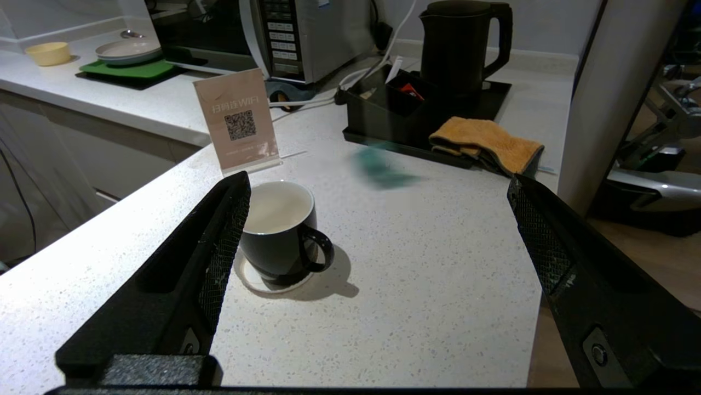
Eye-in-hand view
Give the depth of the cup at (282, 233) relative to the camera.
352 millimeters
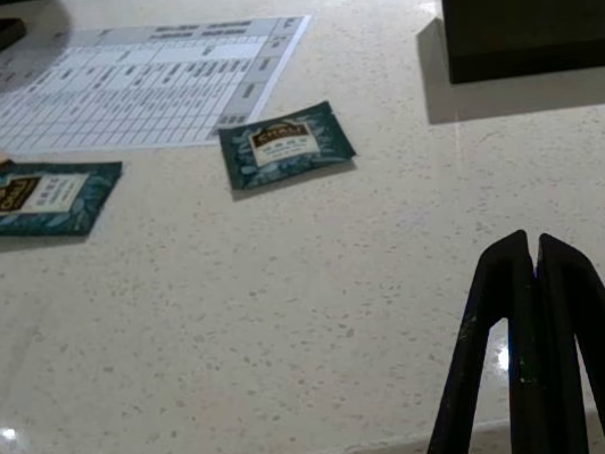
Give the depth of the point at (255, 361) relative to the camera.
338 millimeters
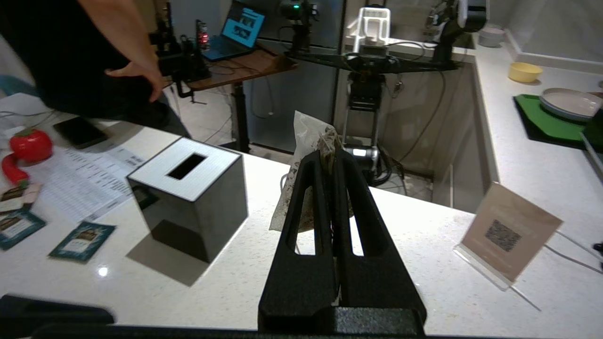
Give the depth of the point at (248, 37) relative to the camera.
1512 millimeters
